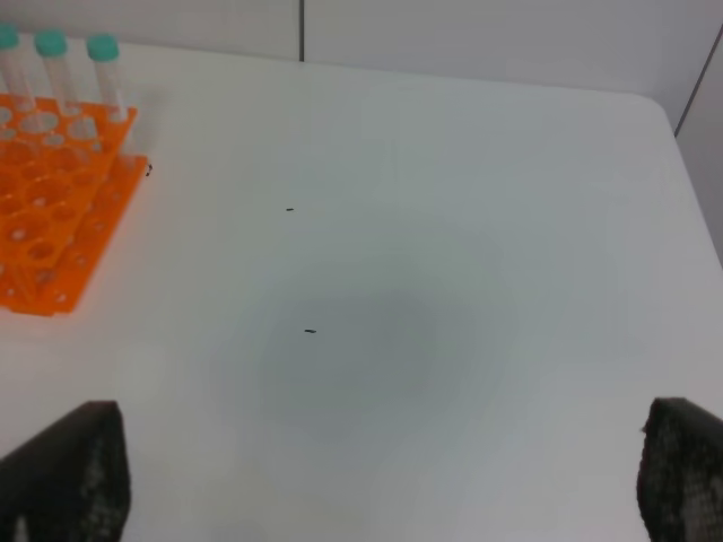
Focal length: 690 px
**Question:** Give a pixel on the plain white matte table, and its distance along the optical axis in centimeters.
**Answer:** (452, 226), 54.8 cm

